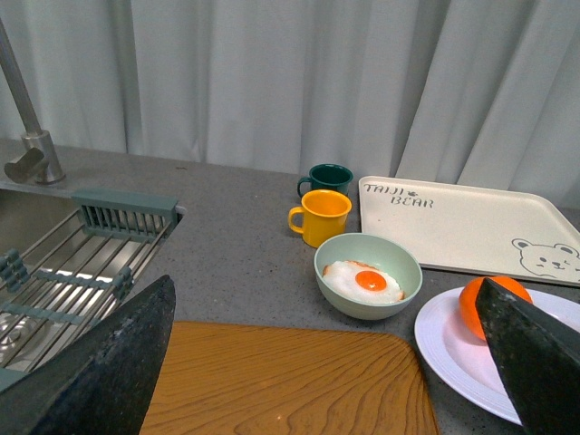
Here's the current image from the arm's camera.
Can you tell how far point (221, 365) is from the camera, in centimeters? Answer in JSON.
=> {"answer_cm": 37.2}
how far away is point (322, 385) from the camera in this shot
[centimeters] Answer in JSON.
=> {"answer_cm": 35.8}
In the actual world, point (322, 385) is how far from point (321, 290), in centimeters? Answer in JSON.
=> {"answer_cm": 11.7}
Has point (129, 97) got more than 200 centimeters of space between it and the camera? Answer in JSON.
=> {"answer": false}
